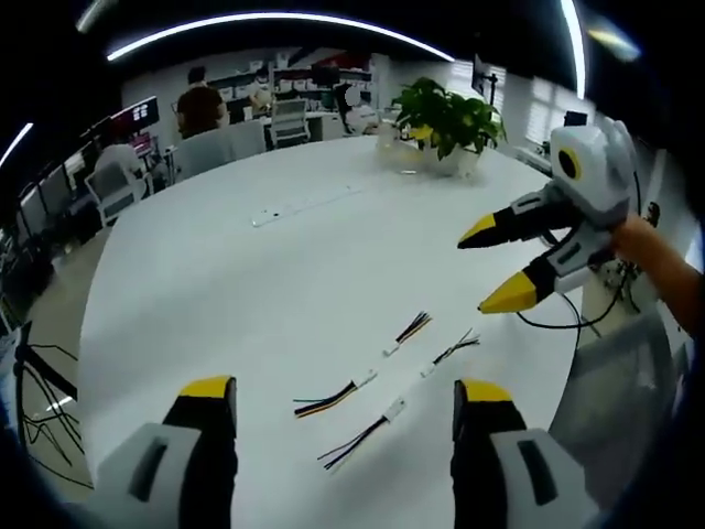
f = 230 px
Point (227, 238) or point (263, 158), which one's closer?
Point (227, 238).
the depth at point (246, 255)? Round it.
37 centimeters.
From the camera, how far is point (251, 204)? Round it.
51 centimeters.
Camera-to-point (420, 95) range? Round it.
54 centimeters.
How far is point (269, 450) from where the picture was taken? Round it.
16 centimeters.
